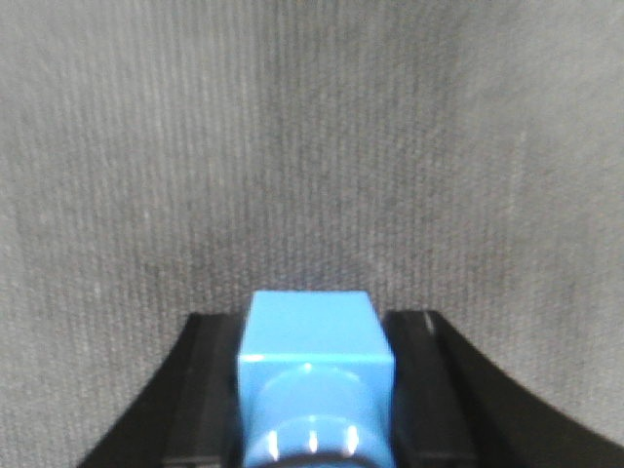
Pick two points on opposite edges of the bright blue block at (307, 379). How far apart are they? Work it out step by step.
Actual size ≈ 2.8 cm
Edges: (237, 379), (393, 379)
Size in the image = 393 - 237 = 156 px
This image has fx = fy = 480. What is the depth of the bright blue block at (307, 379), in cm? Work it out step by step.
Depth = focal length * actual size / size in the image = 480 * 2.8 / 156 = 8.6 cm
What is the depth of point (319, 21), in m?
0.134
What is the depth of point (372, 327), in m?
0.099
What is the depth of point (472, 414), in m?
0.078
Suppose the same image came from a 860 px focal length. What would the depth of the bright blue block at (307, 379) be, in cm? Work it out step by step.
Depth = focal length * actual size / size in the image = 860 * 2.8 / 156 = 15.4 cm
